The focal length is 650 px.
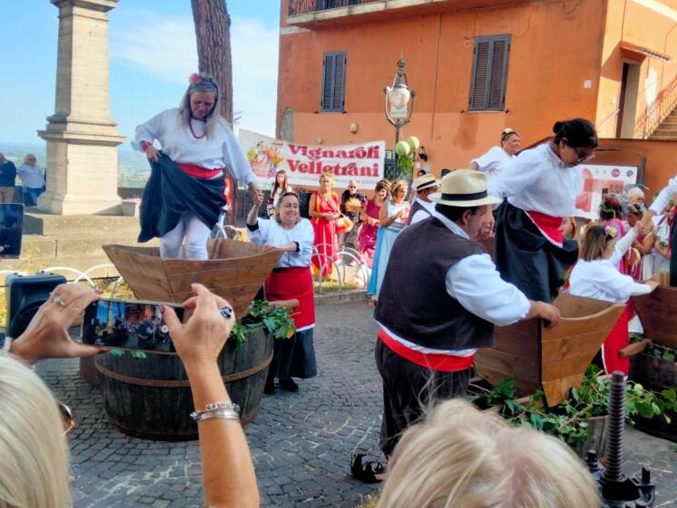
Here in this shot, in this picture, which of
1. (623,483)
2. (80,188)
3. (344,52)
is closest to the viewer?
(623,483)

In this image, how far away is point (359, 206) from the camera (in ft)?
38.3

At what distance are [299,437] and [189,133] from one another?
2.46 m

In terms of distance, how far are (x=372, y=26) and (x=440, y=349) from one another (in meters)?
17.5

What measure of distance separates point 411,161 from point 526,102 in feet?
19.3

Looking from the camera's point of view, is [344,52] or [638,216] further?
[344,52]

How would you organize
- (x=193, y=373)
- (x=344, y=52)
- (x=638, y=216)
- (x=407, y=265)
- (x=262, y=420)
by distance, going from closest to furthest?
(x=193, y=373) → (x=407, y=265) → (x=262, y=420) → (x=638, y=216) → (x=344, y=52)

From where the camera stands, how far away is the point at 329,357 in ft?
24.2

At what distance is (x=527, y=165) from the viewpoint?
14.4 ft

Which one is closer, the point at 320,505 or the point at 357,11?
the point at 320,505

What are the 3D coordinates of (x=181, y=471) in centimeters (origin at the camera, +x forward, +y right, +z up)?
(438, -104, -143)

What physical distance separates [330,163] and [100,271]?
4.15 m

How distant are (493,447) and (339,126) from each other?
63.9 feet

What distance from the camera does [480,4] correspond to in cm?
1657

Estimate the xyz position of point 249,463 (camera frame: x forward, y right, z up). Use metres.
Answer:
(1.57, -0.21, -0.50)

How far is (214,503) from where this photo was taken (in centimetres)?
152

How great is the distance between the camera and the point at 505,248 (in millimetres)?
4526

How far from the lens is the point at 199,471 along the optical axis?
14.4 ft

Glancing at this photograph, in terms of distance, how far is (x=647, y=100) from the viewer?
1646 centimetres

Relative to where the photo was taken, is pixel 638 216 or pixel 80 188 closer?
pixel 638 216

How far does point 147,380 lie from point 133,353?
22cm

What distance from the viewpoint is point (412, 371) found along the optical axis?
3.39m

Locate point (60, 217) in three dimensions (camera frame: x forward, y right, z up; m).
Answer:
(9.54, -4.03, 0.53)
